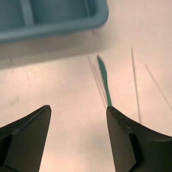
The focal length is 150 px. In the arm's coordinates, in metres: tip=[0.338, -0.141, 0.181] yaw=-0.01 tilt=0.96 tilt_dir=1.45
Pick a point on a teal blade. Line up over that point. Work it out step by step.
Teal blade: pixel (104, 76)
Where the gripper would land: (69, 105)
Offset right in the image: about 0.077 m
Offset up in the image: about 0.064 m
Image right, in the arm's axes = (cos(yaw), sin(yaw)) = (cos(-0.01), sin(-0.01)) = (1.000, -0.010)
Image up, in the arm's axes = (-sin(yaw), cos(yaw)) = (0.010, 1.000)
Move = offset right * image right + offset up * image up = 0.077 * (1.000, -0.010) + 0.064 * (0.010, 1.000) = (0.078, 0.063) m
Target = tip + move = (0.338, -0.141) + (0.078, 0.063) = (0.416, -0.078) m
Length of the move = sqrt(0.078^2 + 0.063^2) = 0.100 m
Lined up already (within 0.02 m)? 0.100 >= 0.02, so no
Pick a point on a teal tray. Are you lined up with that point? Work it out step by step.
Teal tray: pixel (40, 31)
Where the gripper would land: (69, 105)
Offset right in the image: about -0.051 m
Offset up in the image: about 0.114 m
Image right, in the arm's axes = (cos(yaw), sin(yaw)) = (cos(-0.01), sin(-0.01)) = (1.000, -0.010)
Image up, in the arm's axes = (-sin(yaw), cos(yaw)) = (0.010, 1.000)
Move = offset right * image right + offset up * image up = -0.051 * (1.000, -0.010) + 0.114 * (0.010, 1.000) = (-0.050, 0.115) m
Target = tip + move = (0.338, -0.141) + (-0.050, 0.115) = (0.288, -0.026) m
Length of the move = sqrt((-0.050)^2 + 0.115^2) = 0.125 m
Lined up (within 0.02 m)? 0.125 >= 0.02, so no
